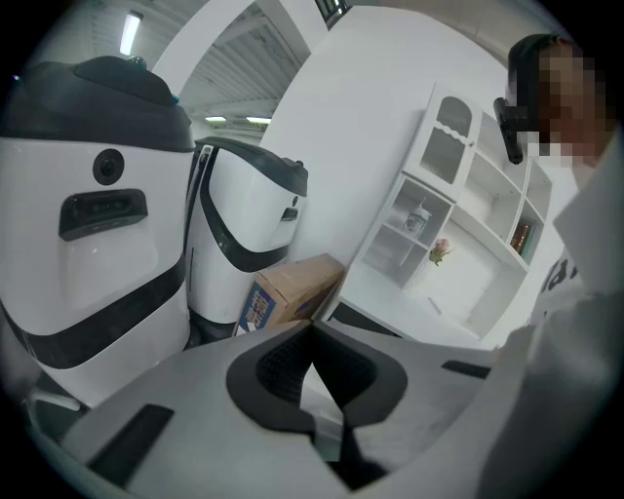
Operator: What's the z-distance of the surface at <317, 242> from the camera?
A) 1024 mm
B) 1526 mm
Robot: A
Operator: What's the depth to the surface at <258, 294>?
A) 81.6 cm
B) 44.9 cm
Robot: B
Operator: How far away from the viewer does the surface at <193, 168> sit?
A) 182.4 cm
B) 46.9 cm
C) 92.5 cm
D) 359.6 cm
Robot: B
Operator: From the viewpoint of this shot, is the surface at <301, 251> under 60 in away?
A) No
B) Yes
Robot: B
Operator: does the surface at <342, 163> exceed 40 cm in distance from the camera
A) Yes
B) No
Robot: A
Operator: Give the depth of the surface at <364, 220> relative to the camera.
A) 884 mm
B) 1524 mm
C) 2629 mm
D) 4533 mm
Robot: A
